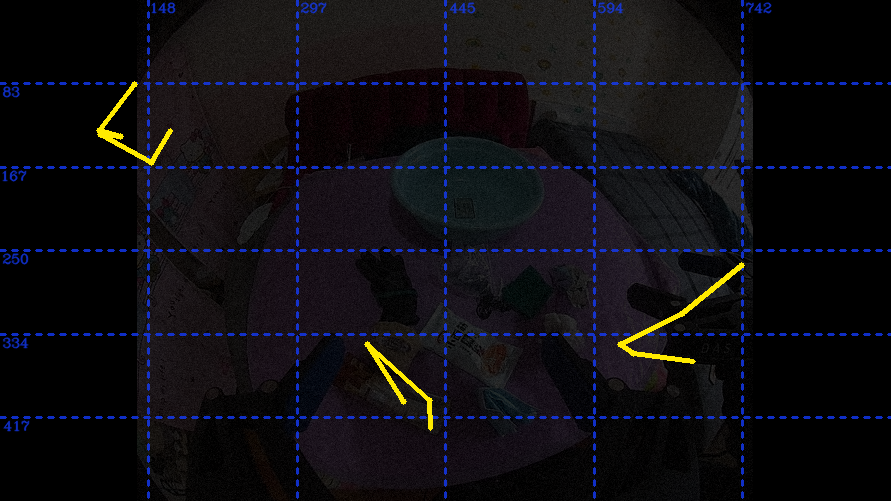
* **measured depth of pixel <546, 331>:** 12.4 inches
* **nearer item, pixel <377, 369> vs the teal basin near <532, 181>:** pixel <377, 369>
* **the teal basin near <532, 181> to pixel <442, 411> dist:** 16.0 inches
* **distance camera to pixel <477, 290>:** 14.0 inches
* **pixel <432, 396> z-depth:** 11.2 inches
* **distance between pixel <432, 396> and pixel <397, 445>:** 3.5 inches
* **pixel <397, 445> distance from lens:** 9.8 inches
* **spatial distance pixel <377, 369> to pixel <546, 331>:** 9.9 inches
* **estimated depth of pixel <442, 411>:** 10.8 inches
